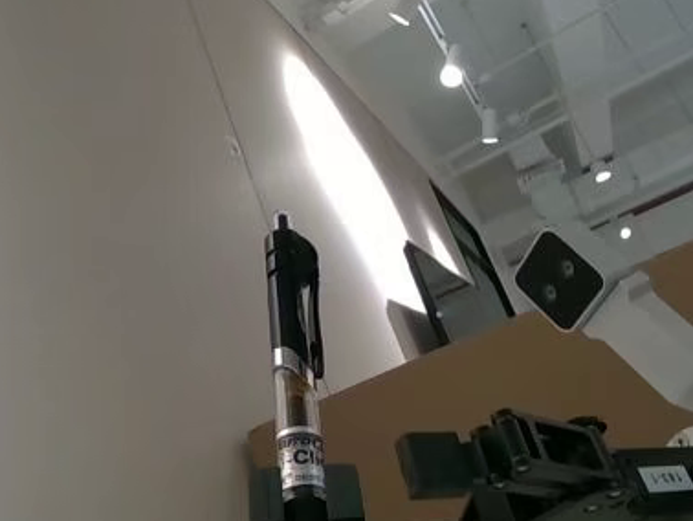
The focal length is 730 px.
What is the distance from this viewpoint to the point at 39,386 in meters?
0.147

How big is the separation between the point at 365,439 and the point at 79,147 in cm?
12.2

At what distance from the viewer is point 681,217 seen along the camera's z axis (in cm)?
190.9

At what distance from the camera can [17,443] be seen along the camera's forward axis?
13.4cm

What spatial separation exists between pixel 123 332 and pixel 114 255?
25mm

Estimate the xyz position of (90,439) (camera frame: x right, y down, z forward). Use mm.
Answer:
(-56, 39, 154)

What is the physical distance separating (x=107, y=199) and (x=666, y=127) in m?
1.690

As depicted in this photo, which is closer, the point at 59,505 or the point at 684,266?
the point at 59,505

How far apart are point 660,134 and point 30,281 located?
174.4 cm

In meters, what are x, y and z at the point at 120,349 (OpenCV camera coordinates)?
(-0.058, 0.023, 0.180)

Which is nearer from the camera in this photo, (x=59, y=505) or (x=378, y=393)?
(x=59, y=505)

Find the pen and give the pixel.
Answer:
[296,402]

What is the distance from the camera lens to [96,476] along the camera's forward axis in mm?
151

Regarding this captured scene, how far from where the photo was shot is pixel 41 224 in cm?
17.3

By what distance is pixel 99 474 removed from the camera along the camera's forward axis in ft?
0.501

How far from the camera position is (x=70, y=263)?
17.7cm

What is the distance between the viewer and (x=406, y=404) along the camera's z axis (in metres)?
0.221
